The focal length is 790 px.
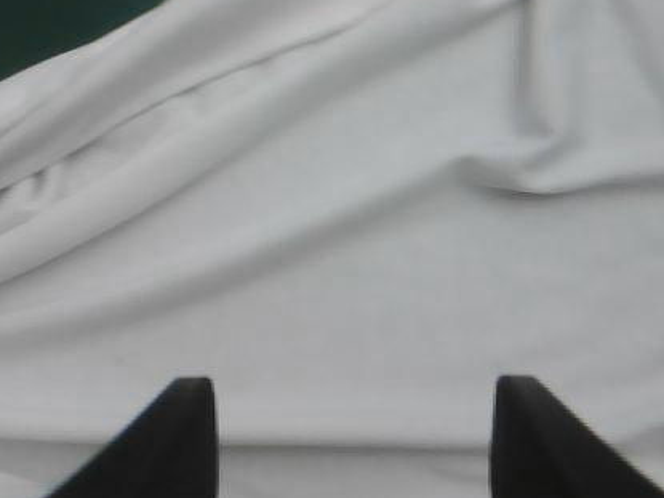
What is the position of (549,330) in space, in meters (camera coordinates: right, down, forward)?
(0.094, 0.035, 0.342)

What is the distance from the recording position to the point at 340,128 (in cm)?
35.8

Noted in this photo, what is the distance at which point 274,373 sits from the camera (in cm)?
35.0

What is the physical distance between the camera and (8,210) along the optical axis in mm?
355

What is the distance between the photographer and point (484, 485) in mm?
338

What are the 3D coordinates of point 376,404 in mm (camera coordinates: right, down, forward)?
(20, 67, 345)

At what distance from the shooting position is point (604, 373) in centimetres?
33.9

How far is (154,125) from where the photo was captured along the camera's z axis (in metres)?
0.367

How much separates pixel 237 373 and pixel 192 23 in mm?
164

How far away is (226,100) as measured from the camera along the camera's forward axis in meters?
0.365

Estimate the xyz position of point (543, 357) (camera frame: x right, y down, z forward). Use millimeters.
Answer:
(91, 47, 341)

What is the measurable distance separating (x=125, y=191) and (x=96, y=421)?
102 mm

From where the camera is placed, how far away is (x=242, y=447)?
13.71 inches

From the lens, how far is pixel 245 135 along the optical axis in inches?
14.19

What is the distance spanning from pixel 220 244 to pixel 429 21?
0.139m

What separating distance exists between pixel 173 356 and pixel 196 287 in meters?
0.032

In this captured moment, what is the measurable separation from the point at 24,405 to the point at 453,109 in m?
0.229

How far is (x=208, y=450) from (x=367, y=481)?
0.241 meters
